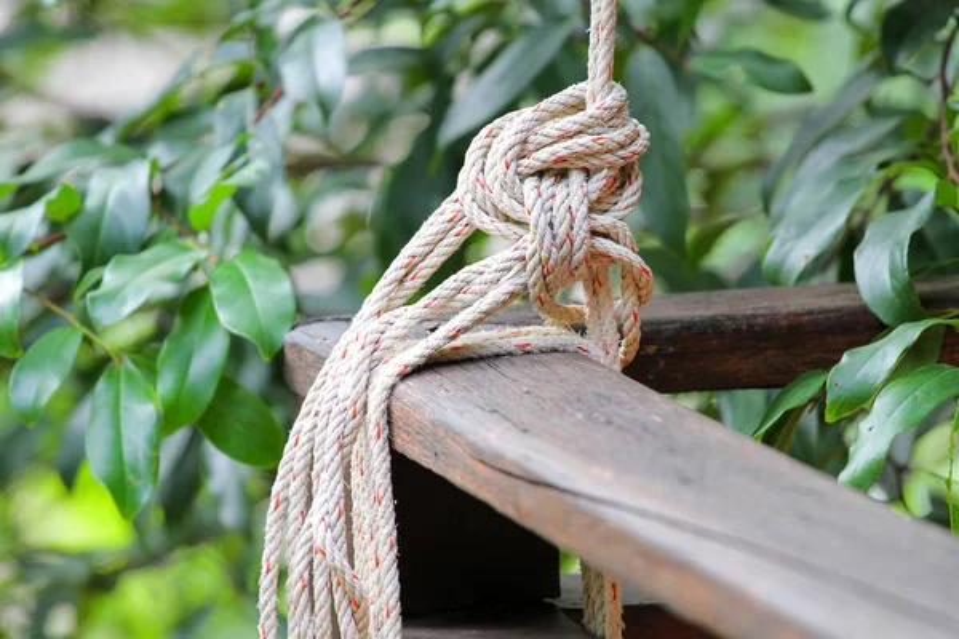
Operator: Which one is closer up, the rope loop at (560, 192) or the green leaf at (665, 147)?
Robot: The rope loop
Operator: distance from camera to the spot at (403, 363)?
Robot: Approximately 3.1 feet
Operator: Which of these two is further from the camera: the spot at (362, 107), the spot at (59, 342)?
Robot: The spot at (362, 107)
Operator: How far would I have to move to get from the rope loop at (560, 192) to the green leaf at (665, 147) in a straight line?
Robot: Approximately 1.7 feet
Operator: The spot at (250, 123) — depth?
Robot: Approximately 4.7 feet
